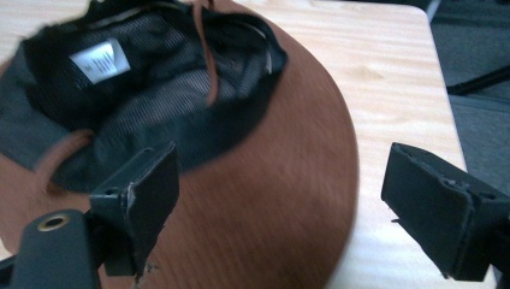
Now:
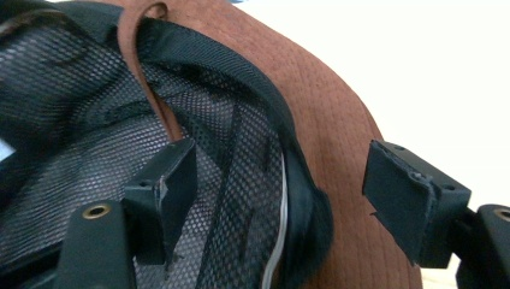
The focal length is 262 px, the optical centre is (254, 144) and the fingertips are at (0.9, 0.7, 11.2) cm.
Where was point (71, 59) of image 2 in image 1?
[160, 32]
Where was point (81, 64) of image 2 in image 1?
[164, 36]
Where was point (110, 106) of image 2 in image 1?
[173, 65]
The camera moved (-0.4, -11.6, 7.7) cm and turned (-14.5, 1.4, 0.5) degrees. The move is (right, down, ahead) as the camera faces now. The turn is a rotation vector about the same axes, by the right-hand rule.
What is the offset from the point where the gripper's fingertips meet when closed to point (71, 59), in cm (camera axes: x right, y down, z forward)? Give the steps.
Same point in image 1: (160, 32)
Lens distortion: small
Without the rotation = (160, 32) rotated by (14.5, -1.4, -0.5) degrees = (135, -59)
Disparity in y = -59 - 59 = -118 px
Pixels from centre = -59 - 144 = -203 px
Depth = (focal length · move down - pixels from centre · move ahead) / disparity = (262 · (-11.6) - (-203) · 7.7) / (-118) = (-3039.2 - (-1563.1)) / (-118) = -1476.1 / (-118) = 12.5 cm
Right of the camera = (x - centre x) · depth / focal length = (71 - 254) · 12.5 / 262 = -8.7 cm
Down from the camera = (y - centre y) · depth / focal length = (59 - 144) · 12.5 / 262 = -4.1 cm
Offset = (right, down, depth) - fingertips = (-8.7, -4.1, 12.5) - (0.9, 0.7, 11.2) = (-9.6, -4.8, 1.3) cm
Is that point where the fingertips would close? no
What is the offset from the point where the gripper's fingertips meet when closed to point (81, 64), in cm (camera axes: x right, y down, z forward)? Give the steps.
Same point in image 1: (164, 36)
Lens distortion: small
Without the rotation = (164, 36) rotated by (14.5, -1.4, -0.5) degrees = (141, -53)
Disparity in y = -53 - 64 = -117 px
Pixels from centre = -53 - 144 = -197 px
Depth = (focal length · move down - pixels from centre · move ahead) / disparity = (262 · (-11.6) - (-197) · 7.7) / (-117) = (-3039.2 - (-1516.9)) / (-117) = -1522.3 / (-117) = 13.0 cm
Right of the camera = (x - centre x) · depth / focal length = (81 - 254) · 13.0 / 262 = -8.6 cm
Down from the camera = (y - centre y) · depth / focal length = (64 - 144) · 13.0 / 262 = -4.0 cm
Offset = (right, down, depth) - fingertips = (-8.6, -4.0, 13.0) - (0.9, 0.7, 11.2) = (-9.5, -4.7, 1.8) cm
Is that point where the fingertips would close? no
